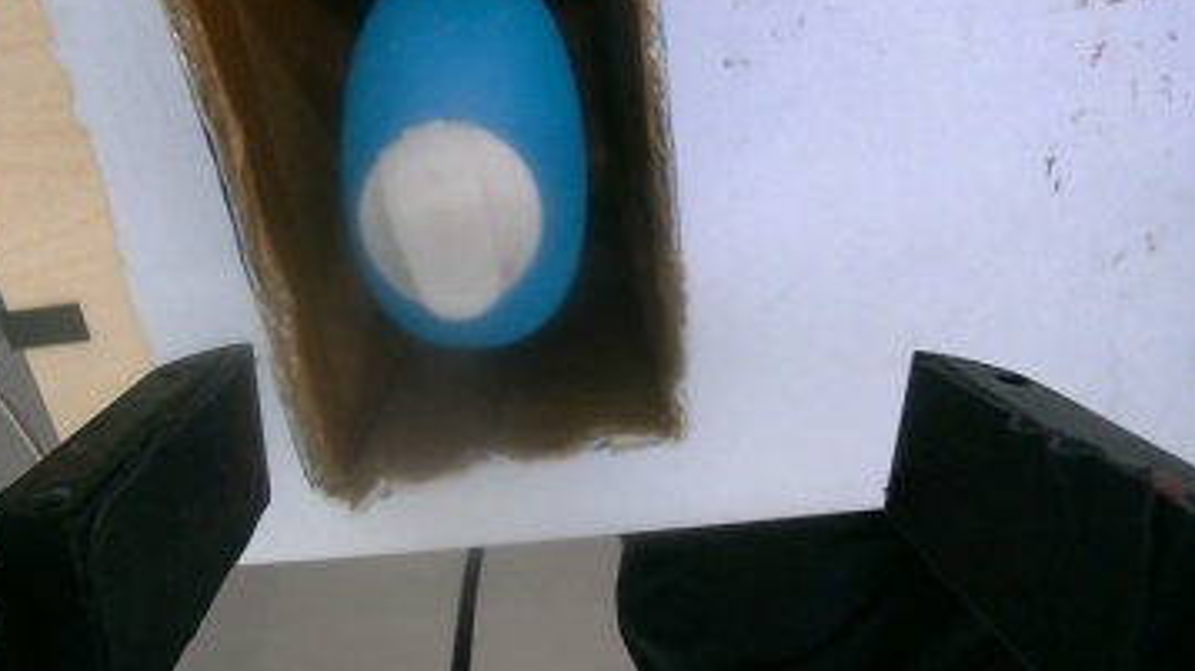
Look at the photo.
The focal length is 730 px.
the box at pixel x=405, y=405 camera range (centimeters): 21.8
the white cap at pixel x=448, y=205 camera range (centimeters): 12.3
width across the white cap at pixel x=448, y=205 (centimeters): 3.2
